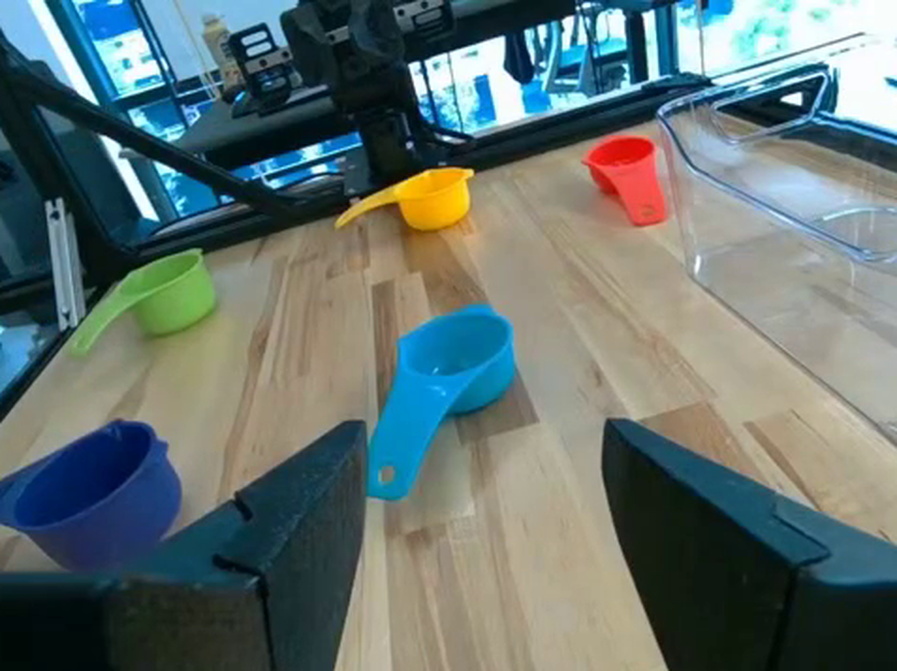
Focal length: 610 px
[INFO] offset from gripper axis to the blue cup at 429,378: Left: 1.3 centimetres, then down: 7.8 centimetres.
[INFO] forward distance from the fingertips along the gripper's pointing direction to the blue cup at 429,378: 20.1 centimetres.
